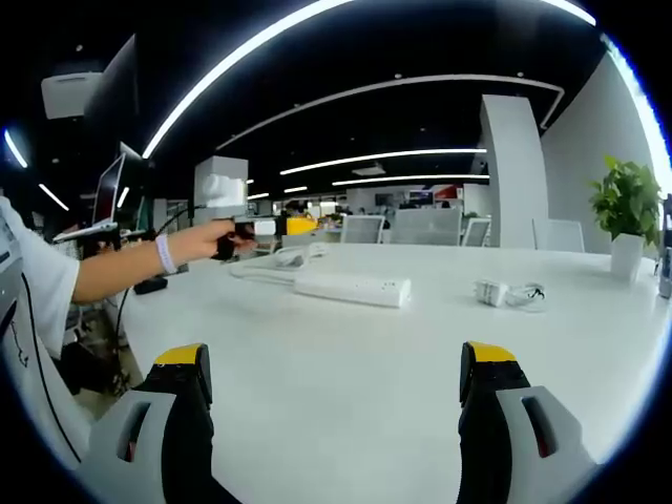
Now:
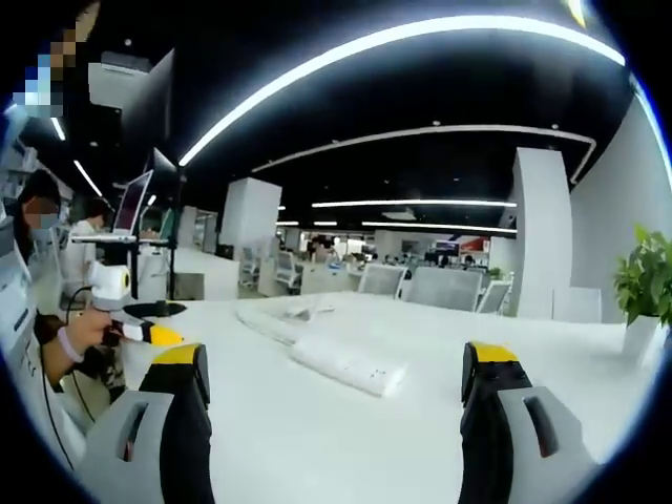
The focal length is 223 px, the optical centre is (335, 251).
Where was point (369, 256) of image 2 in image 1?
[344, 215]
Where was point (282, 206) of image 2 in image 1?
[251, 179]
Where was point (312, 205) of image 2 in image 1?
[280, 173]
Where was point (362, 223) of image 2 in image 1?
[333, 183]
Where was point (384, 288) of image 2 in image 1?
[365, 238]
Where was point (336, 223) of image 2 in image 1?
[306, 187]
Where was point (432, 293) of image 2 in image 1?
[413, 238]
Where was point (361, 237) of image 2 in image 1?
[333, 198]
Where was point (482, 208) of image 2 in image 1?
[452, 156]
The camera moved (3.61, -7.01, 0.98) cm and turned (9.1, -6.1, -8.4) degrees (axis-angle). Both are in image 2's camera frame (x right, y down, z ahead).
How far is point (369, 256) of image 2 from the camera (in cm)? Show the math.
Same point in image 1: (344, 215)
Lens distortion: small
Corrected for the turn = (344, 215) rotated by (-9.1, 6.1, 8.4) degrees = (370, 254)
Parallax in y = 254 - 256 = -2 px, too small to triangulate
Depth ≈ 448.4 cm
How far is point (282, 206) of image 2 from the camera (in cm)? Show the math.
Same point in image 1: (251, 179)
Lens distortion: too large to triangulate
Depth ≈ 524.6 cm
